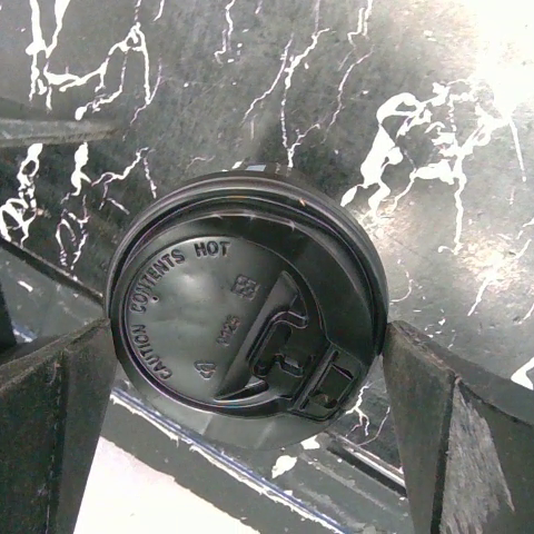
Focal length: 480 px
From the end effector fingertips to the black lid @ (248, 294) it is 0.7 in.
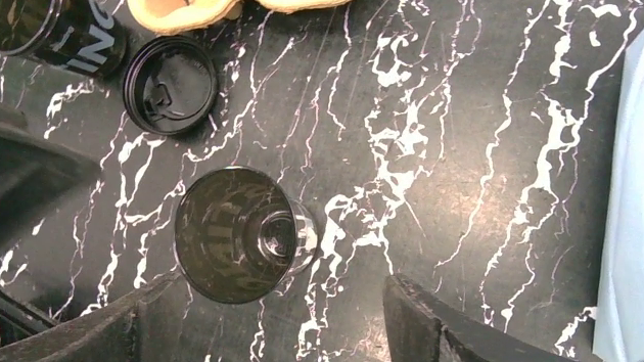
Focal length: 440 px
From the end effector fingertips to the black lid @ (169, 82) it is 12.9 in.
